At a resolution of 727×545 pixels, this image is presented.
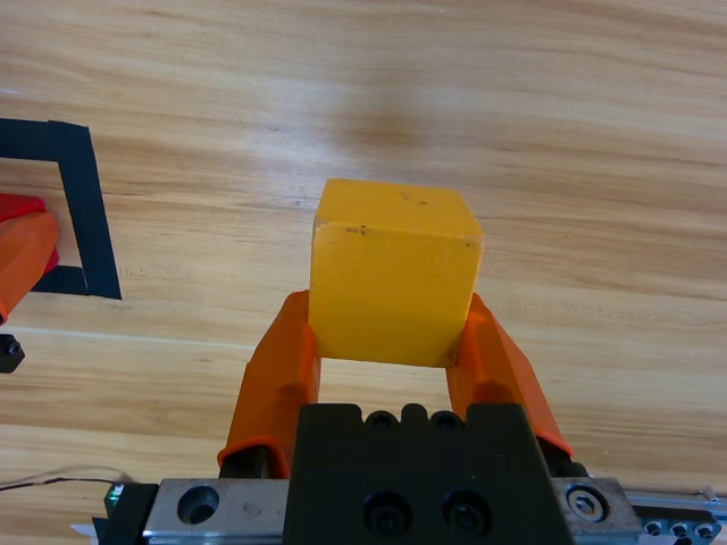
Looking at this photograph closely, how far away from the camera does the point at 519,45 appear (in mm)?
201

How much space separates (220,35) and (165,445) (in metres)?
0.285

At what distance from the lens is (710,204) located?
0.238m

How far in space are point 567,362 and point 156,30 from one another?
29.9 centimetres

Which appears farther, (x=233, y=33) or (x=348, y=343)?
(x=233, y=33)

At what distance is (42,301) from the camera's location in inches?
10.71

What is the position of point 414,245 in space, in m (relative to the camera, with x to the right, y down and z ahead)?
(0.013, -0.009, 0.112)

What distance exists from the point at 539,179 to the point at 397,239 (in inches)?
6.03

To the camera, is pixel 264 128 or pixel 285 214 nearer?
pixel 264 128

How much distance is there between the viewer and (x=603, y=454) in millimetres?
338

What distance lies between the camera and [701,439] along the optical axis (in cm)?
33.0

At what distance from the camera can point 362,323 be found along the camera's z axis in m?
0.123

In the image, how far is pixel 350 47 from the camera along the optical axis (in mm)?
202

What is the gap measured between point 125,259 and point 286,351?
0.623 feet

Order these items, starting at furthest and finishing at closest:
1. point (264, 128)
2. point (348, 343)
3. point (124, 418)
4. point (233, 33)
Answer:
1. point (124, 418)
2. point (264, 128)
3. point (233, 33)
4. point (348, 343)

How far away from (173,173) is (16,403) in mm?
223

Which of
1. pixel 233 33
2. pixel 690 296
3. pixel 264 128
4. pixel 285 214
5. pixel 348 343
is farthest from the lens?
pixel 690 296

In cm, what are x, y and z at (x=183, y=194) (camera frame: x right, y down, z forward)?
(-9.6, -4.7, 23.8)

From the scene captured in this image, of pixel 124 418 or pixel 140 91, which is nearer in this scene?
pixel 140 91

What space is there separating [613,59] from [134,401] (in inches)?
13.89

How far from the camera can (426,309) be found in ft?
0.396

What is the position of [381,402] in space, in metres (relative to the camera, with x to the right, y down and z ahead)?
(0.012, 0.084, 0.312)

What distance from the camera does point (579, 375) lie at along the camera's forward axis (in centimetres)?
29.9
